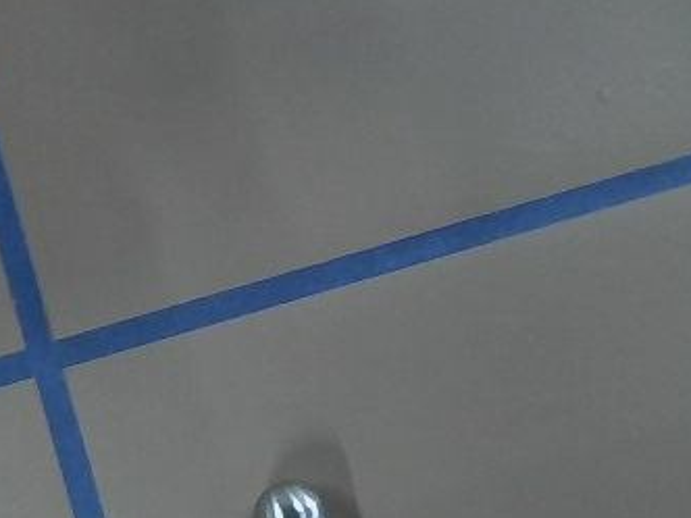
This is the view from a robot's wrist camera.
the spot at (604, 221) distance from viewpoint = 337mm
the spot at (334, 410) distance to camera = 322mm
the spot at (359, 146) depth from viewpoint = 332mm
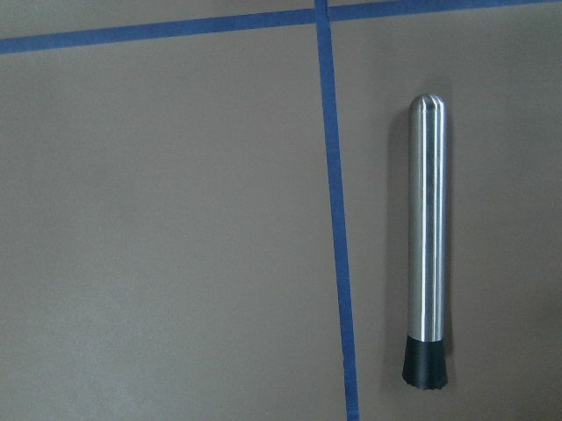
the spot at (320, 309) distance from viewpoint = 311mm
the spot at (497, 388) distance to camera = 323mm
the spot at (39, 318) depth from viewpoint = 308mm
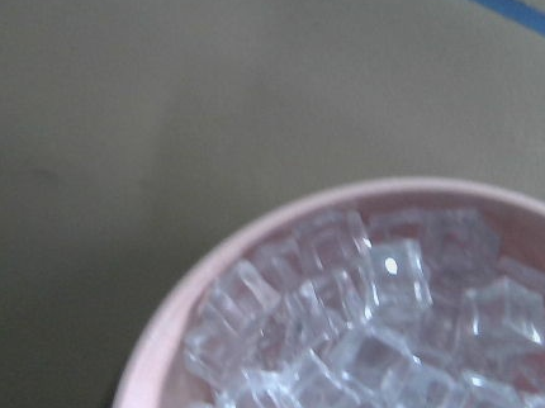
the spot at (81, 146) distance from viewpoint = 285mm
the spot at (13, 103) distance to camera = 283mm
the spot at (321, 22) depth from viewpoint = 282mm
